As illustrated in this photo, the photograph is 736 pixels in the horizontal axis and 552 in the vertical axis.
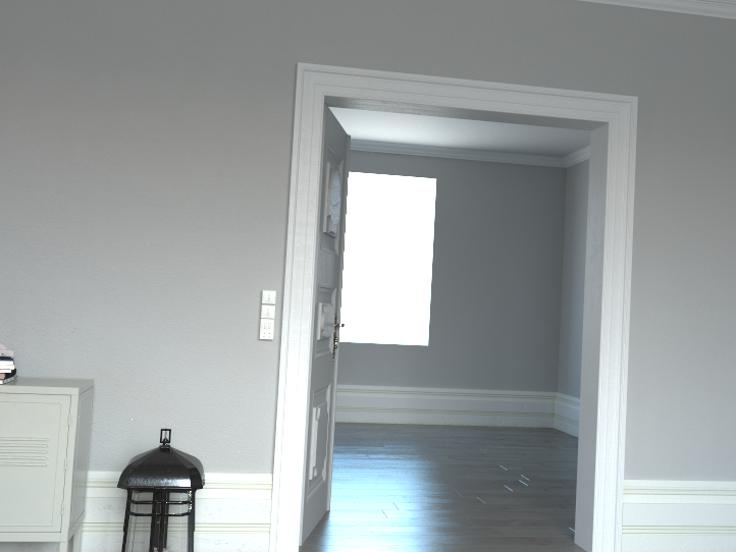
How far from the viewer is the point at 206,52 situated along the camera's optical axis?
13.3 feet

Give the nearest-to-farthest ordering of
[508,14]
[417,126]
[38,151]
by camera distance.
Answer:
[38,151] < [508,14] < [417,126]

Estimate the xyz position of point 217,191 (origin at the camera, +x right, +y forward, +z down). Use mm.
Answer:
(-668, 4049, -375)

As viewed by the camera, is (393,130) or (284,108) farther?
(393,130)

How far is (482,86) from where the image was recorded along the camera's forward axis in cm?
420

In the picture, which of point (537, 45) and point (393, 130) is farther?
point (393, 130)

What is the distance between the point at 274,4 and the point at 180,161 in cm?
84

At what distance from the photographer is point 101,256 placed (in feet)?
13.0

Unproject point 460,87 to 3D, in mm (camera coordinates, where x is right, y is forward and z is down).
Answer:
(432, 4198, -885)

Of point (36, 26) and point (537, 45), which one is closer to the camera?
point (36, 26)

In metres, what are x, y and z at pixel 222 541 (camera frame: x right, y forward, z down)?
(-0.63, 3.97, 1.15)

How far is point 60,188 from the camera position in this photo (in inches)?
156

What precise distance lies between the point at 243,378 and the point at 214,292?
0.40 metres

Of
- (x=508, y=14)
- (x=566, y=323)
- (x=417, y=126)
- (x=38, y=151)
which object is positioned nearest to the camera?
(x=38, y=151)

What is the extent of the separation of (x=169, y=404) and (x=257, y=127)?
1.29m

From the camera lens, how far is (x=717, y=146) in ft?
14.5

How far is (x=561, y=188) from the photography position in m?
9.18

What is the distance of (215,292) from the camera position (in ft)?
13.2

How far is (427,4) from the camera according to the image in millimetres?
4216

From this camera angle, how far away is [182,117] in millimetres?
4038

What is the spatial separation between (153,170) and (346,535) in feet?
6.45

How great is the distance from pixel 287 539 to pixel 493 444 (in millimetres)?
3949

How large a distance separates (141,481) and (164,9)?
204cm
